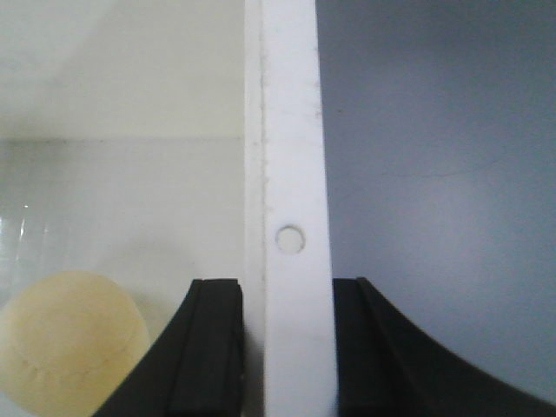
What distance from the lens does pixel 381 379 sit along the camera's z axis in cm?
7.8

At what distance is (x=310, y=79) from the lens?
10.8 centimetres

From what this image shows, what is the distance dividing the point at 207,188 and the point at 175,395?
0.922 feet

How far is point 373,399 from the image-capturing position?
7.3cm

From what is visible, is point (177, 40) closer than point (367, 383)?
No

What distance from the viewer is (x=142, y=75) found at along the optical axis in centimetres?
28.1

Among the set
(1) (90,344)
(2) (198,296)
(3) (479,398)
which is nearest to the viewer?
(3) (479,398)

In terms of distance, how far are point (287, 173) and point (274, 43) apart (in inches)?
1.42

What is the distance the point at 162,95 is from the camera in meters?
0.30

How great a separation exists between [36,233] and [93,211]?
45 millimetres

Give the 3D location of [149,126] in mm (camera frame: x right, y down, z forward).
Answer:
(-102, -55, 346)

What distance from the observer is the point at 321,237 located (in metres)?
0.09

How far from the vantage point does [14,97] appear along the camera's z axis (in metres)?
0.30

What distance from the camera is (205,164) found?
0.35 meters

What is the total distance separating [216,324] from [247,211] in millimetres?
25

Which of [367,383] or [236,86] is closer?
[367,383]

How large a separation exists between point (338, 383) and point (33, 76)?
0.29 meters

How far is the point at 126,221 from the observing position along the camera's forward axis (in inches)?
13.38

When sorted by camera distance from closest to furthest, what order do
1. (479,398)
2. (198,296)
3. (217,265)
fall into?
(479,398) < (198,296) < (217,265)

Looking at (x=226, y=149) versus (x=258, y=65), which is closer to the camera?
(x=258, y=65)

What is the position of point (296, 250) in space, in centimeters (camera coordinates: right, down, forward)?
(0.4, 1.2, 9.1)

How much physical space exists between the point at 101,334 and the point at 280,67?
195 mm

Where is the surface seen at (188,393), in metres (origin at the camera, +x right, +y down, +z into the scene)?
(-0.015, 0.033, 0.073)
